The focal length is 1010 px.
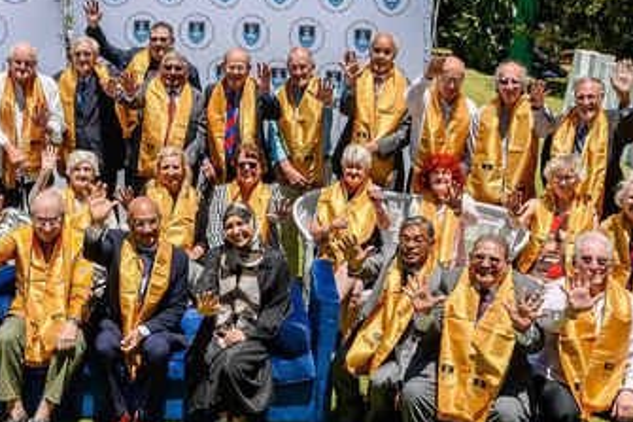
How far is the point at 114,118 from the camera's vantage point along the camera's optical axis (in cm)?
859

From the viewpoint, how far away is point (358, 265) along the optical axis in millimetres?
6704

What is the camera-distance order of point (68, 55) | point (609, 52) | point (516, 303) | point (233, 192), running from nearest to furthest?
point (516, 303)
point (233, 192)
point (68, 55)
point (609, 52)

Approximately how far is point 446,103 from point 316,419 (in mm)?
2905

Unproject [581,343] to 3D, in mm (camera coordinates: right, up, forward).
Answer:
(1454, -738, 5988)

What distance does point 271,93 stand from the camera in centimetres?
929

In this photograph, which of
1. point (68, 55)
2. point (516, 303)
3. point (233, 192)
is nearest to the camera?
point (516, 303)

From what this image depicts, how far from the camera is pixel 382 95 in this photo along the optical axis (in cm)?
835

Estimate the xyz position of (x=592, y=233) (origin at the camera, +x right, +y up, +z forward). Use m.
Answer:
(1.51, -0.12, 5.94)

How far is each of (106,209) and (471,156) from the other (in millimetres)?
3241

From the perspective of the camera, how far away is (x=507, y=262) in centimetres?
588

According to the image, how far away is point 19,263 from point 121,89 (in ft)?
8.20

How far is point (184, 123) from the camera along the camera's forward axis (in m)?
8.11

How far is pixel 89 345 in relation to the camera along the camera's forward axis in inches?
252

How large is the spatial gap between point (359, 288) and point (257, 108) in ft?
7.35

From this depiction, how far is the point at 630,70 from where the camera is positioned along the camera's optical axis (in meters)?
8.27

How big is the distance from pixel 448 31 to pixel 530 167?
1277 cm

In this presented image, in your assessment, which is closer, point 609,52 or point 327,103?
point 327,103

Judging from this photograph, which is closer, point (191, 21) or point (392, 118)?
point (392, 118)

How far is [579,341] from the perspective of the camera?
599 cm

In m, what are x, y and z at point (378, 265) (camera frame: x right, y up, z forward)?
(0.39, -0.35, 6.67)

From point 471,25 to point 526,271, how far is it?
13.2 metres

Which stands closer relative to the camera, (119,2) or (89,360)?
(89,360)
